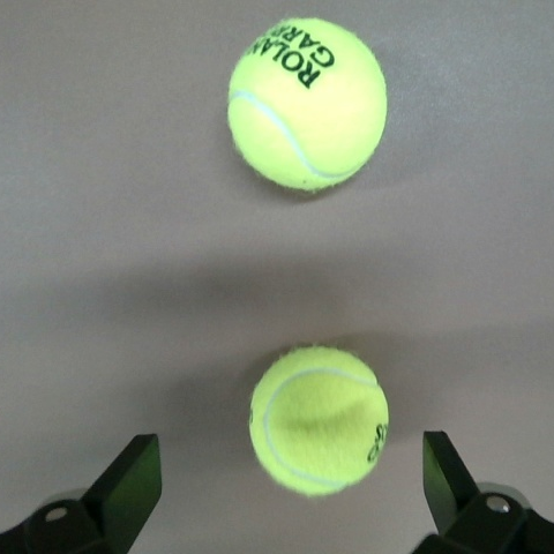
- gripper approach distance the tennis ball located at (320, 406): 1.2in
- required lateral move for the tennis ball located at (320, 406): right
